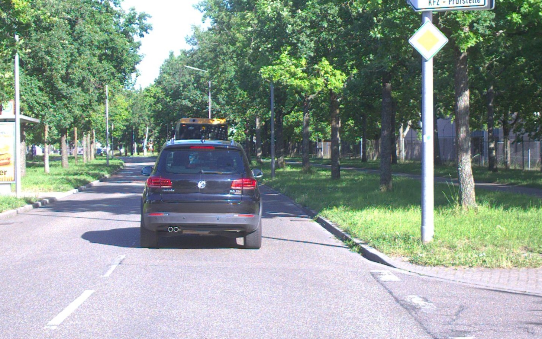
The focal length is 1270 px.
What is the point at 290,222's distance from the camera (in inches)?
1028

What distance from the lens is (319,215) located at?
28.5 m

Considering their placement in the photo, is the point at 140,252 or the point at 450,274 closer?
the point at 450,274

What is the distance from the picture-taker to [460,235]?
739 inches

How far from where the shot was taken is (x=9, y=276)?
15389mm

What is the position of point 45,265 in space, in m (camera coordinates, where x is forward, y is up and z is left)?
(16.72, -1.26, 2.97)

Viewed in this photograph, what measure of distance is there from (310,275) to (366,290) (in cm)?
169

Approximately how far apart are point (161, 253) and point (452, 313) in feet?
23.5

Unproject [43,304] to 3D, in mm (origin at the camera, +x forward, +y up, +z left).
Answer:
(12417, -1311, 2218)

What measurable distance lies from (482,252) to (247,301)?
577 cm

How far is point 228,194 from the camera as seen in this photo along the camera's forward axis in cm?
1823

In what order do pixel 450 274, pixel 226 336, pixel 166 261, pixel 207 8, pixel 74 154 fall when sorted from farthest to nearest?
1. pixel 74 154
2. pixel 207 8
3. pixel 166 261
4. pixel 450 274
5. pixel 226 336

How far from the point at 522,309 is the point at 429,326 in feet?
5.18

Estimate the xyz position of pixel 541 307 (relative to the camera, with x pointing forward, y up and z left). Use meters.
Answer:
(12.63, -1.35, -2.68)

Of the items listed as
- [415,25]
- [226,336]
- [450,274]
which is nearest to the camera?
[226,336]

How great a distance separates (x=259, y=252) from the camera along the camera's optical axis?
61.4 ft

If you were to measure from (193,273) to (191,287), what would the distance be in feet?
5.19

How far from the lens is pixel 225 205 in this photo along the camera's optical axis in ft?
59.2

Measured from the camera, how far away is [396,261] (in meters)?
17.5

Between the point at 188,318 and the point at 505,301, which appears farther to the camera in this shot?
the point at 505,301

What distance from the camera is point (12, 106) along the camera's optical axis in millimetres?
43987

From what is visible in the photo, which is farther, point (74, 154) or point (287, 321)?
point (74, 154)

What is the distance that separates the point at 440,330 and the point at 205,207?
7.82m
